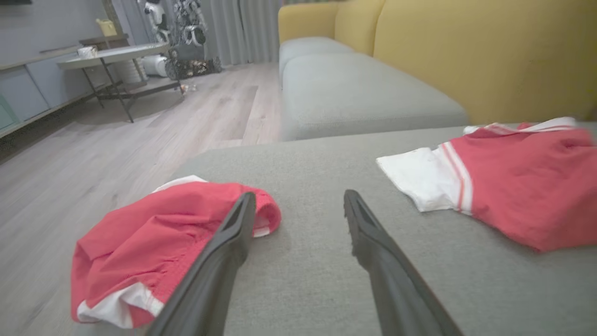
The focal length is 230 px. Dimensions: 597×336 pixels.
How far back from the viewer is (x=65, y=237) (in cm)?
77.9

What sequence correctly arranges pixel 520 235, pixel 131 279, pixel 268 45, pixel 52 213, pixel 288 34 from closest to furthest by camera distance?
pixel 131 279
pixel 520 235
pixel 52 213
pixel 288 34
pixel 268 45

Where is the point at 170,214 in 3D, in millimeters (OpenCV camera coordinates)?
(-124, 36, 222)

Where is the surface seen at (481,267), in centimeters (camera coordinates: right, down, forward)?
(18.6, 9.1, 22.5)

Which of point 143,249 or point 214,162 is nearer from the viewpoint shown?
point 143,249

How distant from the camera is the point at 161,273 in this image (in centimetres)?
19.6

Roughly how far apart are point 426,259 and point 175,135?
1.549 m

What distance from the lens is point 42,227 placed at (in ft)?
2.715

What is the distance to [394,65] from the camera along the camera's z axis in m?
1.213

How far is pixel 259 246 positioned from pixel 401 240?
16.3 centimetres

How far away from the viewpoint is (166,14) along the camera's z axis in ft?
9.283

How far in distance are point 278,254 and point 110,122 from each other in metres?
2.092

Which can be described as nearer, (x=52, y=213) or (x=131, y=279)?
(x=131, y=279)

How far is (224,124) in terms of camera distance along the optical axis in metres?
1.524

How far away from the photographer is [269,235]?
0.904ft

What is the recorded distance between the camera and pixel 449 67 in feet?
2.619

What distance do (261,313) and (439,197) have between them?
0.810ft

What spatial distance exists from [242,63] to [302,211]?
3.674 meters

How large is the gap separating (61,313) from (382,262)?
0.885m

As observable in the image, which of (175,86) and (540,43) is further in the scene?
(175,86)

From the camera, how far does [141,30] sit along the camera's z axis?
9.766ft

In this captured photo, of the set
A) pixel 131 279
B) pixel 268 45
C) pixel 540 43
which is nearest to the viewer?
pixel 131 279

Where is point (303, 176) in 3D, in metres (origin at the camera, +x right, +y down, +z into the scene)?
(0.008, -0.002, 0.366)
